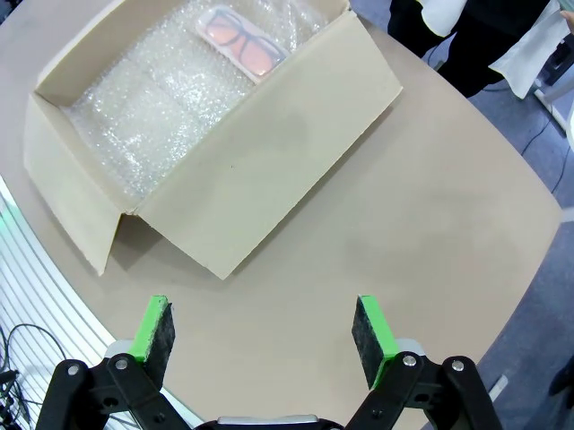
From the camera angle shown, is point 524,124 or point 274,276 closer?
point 274,276

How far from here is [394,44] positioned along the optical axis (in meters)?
0.427

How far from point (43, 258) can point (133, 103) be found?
0.323 m

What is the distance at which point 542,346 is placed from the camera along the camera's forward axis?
3.898 feet

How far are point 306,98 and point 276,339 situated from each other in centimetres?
28.8

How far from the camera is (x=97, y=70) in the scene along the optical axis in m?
0.388

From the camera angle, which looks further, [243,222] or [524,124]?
[524,124]

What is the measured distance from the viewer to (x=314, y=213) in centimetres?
40.1

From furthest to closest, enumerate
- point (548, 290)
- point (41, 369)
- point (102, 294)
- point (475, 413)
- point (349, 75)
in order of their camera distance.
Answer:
point (548, 290)
point (41, 369)
point (102, 294)
point (349, 75)
point (475, 413)

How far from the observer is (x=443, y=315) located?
38.7 cm

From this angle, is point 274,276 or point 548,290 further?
point 548,290

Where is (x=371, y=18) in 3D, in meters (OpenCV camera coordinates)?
(0.449, -1.084, 1.448)

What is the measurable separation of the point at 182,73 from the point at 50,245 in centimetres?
32.5

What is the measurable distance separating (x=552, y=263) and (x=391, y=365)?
1.744 meters

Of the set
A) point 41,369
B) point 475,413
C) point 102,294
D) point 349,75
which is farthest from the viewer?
point 41,369

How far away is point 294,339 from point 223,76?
0.361m

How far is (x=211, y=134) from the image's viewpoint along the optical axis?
311mm

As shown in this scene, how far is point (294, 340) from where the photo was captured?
38.6 centimetres

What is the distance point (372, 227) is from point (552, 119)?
173.5 cm

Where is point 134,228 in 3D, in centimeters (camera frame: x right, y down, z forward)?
(-20.5, 1.0, 40.0)

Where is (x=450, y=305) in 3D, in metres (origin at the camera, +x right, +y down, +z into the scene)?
(0.220, 0.112, 0.388)

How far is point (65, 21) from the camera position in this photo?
44.1 centimetres

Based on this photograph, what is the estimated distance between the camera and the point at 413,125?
41.3cm
